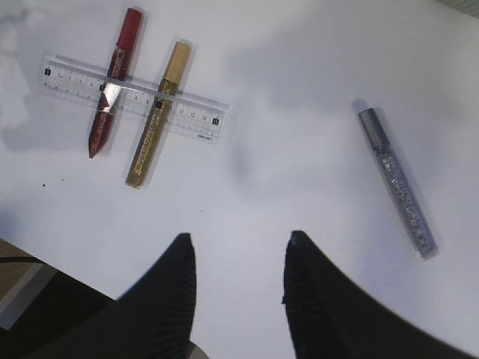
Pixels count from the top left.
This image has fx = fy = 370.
1. How far must the end effector move forward until its tips are level with the ruler @ (135, 99) (inches)? Tell me briefly.
About 8.4 in along the axis.
2. For alignment with the ruler @ (135, 99), what lateral step should the arm take (inches)? Tell me briefly.
Something like 3.3 in to the left.
